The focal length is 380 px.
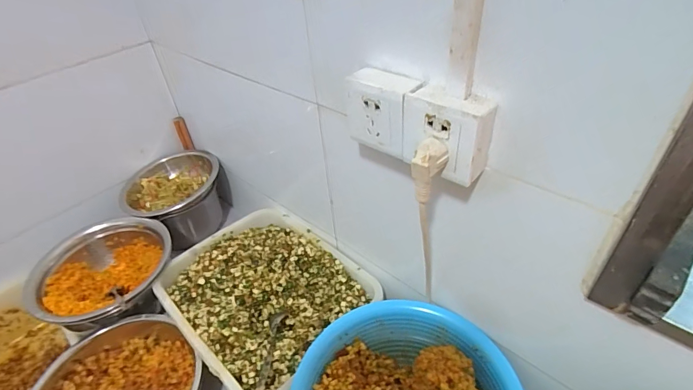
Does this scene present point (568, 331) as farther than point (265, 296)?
No

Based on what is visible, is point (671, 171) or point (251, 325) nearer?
point (671, 171)

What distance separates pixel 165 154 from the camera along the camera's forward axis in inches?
41.71

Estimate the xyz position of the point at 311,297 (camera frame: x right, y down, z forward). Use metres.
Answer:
(-0.068, 0.201, 0.740)

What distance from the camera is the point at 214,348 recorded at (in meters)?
0.622

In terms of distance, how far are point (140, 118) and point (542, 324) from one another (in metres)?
1.022

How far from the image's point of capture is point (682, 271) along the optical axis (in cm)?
34.5

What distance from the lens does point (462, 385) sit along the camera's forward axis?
52.2 centimetres

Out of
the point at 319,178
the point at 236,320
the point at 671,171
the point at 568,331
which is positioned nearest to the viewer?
the point at 671,171

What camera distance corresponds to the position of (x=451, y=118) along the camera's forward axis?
0.374 metres

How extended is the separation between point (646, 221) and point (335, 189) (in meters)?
0.514

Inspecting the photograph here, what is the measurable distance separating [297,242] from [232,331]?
237 mm

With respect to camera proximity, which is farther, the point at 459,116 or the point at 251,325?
the point at 251,325

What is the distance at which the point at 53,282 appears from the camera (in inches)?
30.67

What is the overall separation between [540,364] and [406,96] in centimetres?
46.1

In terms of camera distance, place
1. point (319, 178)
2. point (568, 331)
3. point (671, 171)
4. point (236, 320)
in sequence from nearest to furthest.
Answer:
point (671, 171)
point (568, 331)
point (236, 320)
point (319, 178)

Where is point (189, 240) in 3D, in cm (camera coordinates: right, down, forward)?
(-39.1, 11.2, 94.2)

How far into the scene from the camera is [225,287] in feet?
2.351

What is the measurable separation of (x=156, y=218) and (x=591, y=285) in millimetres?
840

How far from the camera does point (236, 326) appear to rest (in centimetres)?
63.4

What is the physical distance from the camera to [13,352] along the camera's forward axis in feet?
2.961

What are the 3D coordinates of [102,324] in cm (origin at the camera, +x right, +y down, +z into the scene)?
(-46.6, 24.6, 72.1)

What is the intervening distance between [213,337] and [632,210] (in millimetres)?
601
